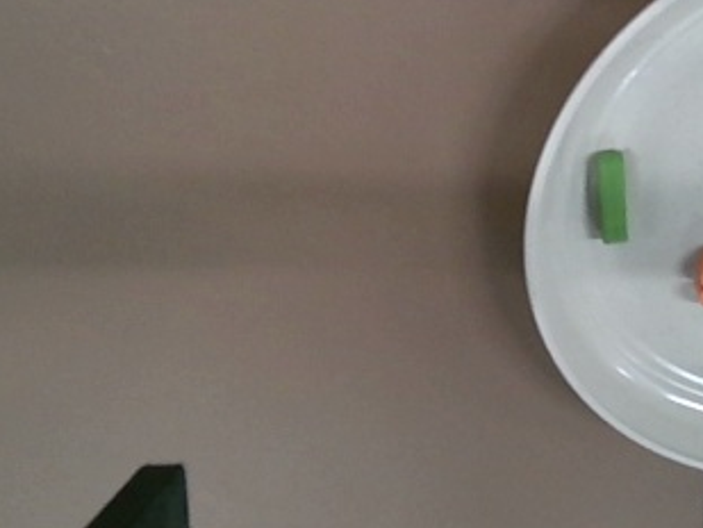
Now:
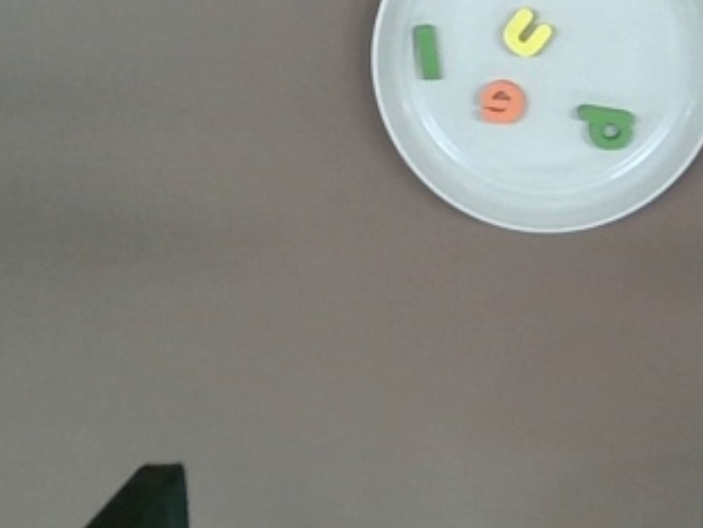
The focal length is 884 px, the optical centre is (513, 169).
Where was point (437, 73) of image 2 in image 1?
[624, 230]
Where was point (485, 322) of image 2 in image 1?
out of view
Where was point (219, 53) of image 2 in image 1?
[221, 194]
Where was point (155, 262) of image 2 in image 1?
hidden
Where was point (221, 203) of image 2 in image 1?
[232, 424]
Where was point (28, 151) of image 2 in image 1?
out of view
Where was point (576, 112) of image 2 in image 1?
out of view
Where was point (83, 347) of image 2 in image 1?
out of view
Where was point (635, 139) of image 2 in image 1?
out of view
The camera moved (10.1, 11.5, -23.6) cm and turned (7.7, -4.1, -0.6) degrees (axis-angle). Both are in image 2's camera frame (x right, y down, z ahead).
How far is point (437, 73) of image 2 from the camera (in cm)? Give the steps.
In image 1: (624, 230)
Lens distortion: small
Without the rotation = (624, 230) rotated by (-7.7, 4.1, 0.6) degrees = (690, 354)
Shift in y = 354 - 73 = 281 px
Pixels from centre = 354 - 169 = 185 px
Depth = (focal length * move down - pixels from centre * move ahead) / shift = (884 * 11.5 - 185 * (-23.6)) / 281 = (10166 - (-4366)) / 281 = 14532 / 281 = 51.7 cm
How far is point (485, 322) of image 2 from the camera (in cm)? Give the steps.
In image 1: out of view, so can't triangulate
Depth by eye ~ 56.8 cm
